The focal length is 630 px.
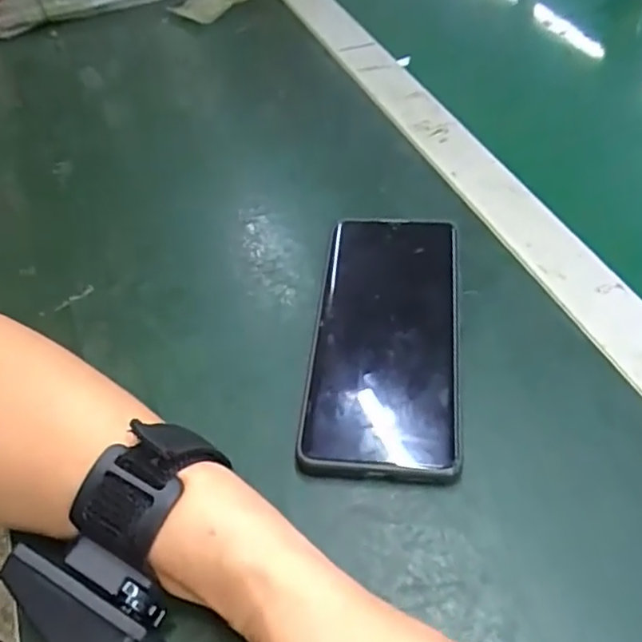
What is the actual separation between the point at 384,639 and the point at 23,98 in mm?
504

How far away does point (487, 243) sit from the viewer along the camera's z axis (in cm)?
37.0

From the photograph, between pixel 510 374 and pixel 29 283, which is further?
pixel 29 283

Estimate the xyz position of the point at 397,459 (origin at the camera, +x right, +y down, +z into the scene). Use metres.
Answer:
(0.035, 0.063, 0.286)

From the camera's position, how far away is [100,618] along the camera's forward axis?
0.228 meters

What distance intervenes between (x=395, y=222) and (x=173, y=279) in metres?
0.138

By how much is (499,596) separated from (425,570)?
31mm

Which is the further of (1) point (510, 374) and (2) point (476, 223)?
(2) point (476, 223)

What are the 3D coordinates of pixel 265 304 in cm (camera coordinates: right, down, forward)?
(-3.2, -0.9, 36.4)

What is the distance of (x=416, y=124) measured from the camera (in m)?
0.457

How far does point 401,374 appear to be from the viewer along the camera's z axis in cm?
31.4

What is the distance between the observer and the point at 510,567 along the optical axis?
0.265 meters

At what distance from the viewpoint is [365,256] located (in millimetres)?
365

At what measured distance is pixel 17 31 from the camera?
1.949 ft

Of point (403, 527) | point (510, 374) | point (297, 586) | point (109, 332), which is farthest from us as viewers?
point (109, 332)

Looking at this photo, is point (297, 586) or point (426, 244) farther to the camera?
point (426, 244)

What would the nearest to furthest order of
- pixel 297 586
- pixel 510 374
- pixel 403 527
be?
pixel 297 586 → pixel 403 527 → pixel 510 374

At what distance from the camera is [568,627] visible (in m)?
0.251

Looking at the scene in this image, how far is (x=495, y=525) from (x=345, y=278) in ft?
0.501

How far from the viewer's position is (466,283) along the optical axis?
356 millimetres

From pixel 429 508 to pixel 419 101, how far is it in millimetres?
317

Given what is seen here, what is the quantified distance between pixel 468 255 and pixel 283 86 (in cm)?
23.4

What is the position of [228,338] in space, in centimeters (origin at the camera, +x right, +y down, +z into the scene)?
(-5.1, 1.0, 34.9)
